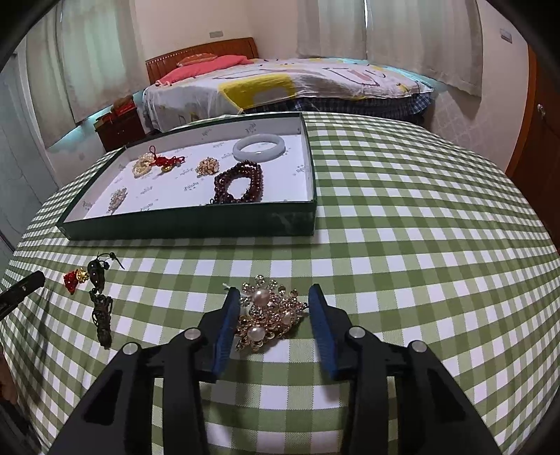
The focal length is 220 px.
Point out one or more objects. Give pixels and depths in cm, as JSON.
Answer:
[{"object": "brooch", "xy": [271, 313], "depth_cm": 11.6}]

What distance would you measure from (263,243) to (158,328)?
0.332 ft

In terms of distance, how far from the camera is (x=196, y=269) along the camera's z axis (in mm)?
155

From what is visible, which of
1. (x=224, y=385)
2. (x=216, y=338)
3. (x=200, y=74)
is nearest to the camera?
(x=216, y=338)

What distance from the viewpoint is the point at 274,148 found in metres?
0.245

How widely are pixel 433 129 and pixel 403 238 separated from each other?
1586 millimetres

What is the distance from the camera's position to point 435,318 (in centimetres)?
10.7

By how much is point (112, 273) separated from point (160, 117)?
4.692ft

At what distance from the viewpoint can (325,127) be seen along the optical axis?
0.965 ft

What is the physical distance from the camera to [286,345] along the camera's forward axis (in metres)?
0.113

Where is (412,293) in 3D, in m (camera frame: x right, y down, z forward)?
(0.097, 0.037, 0.122)

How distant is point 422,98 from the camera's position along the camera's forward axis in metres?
0.841

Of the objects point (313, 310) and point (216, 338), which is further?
point (313, 310)

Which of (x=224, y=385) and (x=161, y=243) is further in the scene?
(x=161, y=243)

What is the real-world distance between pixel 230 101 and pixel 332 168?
36.8 cm

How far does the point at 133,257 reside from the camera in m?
0.169

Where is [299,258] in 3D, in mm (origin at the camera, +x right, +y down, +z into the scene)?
(19, 13, 153)

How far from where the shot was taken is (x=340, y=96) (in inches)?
23.52
